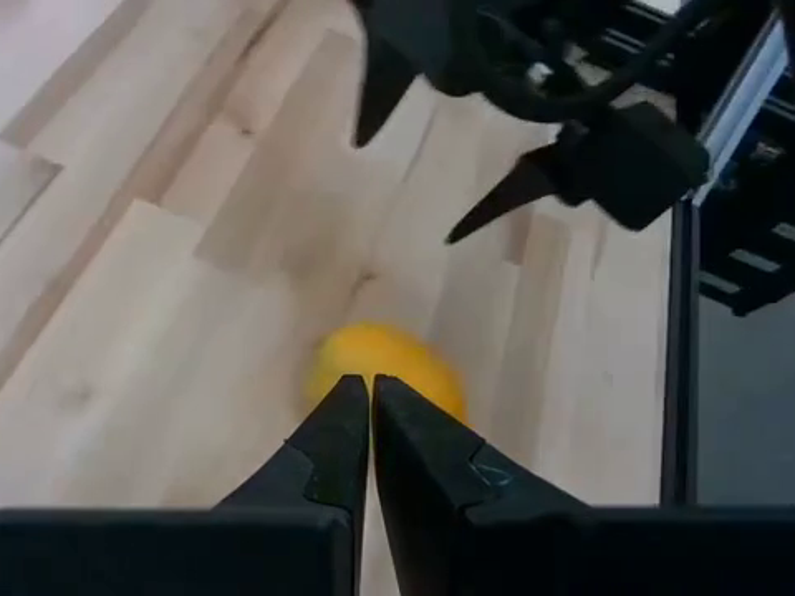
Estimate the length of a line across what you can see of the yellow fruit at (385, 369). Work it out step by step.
True size ≈ 6.2 cm
Edge pixels: (315, 362), (458, 377)
Size in pixels = √((458 - 315)² + (377 - 362)²) = 144 px
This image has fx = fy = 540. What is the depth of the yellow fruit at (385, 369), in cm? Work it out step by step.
Depth = focal length · true size / size in pixels = 540 · 6.2 / 144 = 23.2 cm
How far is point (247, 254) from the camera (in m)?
0.29
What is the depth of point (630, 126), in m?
0.19
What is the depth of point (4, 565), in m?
0.04
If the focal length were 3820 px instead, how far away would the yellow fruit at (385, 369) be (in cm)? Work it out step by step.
Depth = focal length · true size / size in pixels = 3820 · 6.2 / 144 = 164.5 cm
